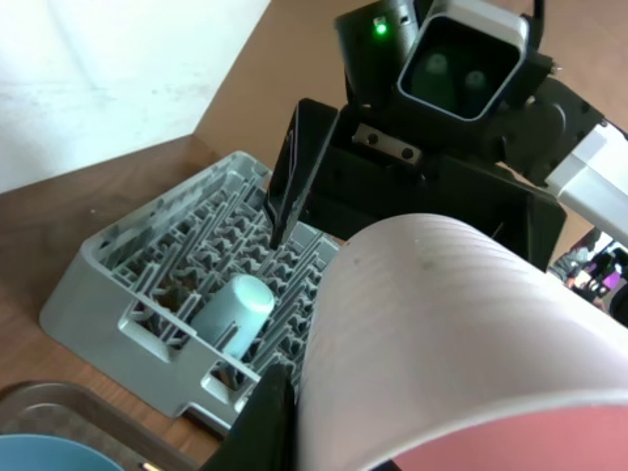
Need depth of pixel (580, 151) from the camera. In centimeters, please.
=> It's about 28 cm away.
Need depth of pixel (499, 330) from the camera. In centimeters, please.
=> It's about 5 cm away.
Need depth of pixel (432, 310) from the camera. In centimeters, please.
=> It's about 6 cm away.
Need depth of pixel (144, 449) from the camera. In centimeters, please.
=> It's about 37 cm away.
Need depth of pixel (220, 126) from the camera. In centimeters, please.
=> It's about 96 cm away.
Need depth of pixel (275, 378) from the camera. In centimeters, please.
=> It's about 8 cm away.
